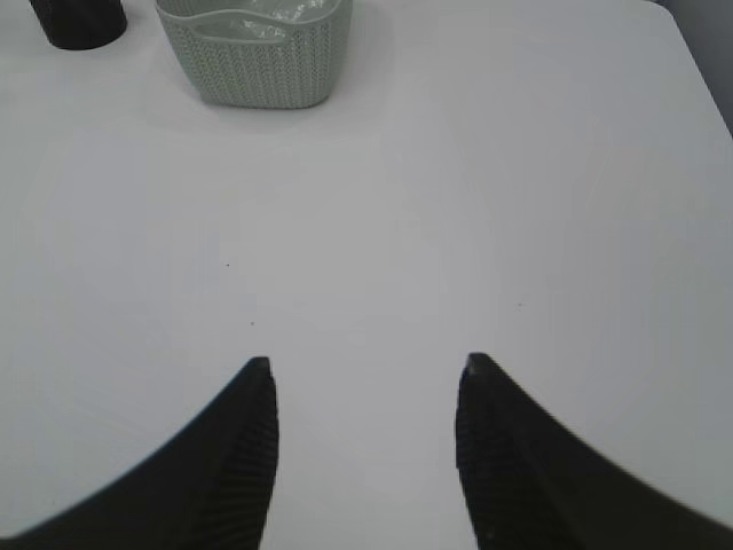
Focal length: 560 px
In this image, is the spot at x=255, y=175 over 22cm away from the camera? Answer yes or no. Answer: yes
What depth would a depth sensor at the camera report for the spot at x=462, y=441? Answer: approximately 11.5cm
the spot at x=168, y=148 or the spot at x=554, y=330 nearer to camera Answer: the spot at x=554, y=330
